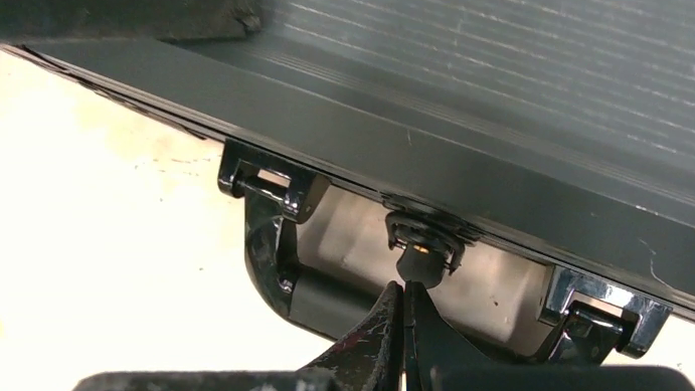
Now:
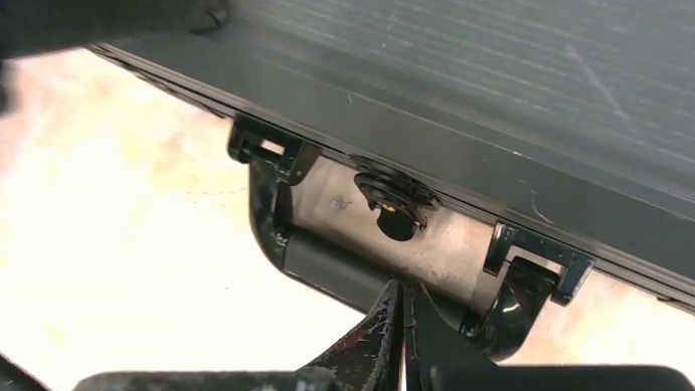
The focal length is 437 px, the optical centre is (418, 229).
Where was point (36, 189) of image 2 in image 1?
out of view
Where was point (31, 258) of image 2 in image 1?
out of view
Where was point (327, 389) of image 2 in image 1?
on the gripper
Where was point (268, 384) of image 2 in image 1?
on the gripper
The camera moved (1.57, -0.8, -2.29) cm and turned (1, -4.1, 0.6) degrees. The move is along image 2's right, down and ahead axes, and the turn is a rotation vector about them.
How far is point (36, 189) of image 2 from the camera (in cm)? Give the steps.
In image 1: out of view, so can't triangulate
Depth by eye ≈ 26.1 cm
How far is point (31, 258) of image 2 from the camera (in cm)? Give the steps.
In image 1: out of view, so can't triangulate
Depth by eye ≈ 25.6 cm
